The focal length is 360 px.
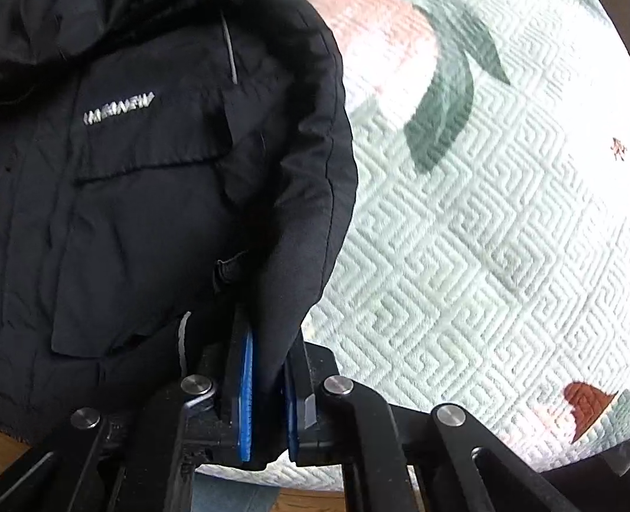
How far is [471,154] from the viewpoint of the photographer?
0.768ft

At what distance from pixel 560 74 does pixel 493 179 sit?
0.136m

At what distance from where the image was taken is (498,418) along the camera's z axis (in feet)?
0.677

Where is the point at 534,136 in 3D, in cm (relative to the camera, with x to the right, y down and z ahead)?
(17.1, -8.4, 23.1)

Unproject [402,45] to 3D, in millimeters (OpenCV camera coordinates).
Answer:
(75, -164, 251)

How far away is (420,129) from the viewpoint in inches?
9.41

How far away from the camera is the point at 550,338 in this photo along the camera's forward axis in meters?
0.208

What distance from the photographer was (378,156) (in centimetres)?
23.8

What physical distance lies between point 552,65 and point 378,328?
0.269 m

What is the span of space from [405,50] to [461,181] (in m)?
0.115

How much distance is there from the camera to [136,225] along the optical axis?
215 millimetres

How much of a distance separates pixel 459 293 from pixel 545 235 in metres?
0.078

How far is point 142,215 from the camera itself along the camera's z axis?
215 millimetres

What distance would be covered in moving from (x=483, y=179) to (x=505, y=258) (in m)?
0.056

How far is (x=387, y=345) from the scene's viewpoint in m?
0.221

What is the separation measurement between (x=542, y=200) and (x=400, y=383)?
0.523 ft

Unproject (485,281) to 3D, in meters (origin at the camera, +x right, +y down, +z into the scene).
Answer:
(0.112, 0.018, 0.221)

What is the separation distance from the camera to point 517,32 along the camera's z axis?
0.247 meters
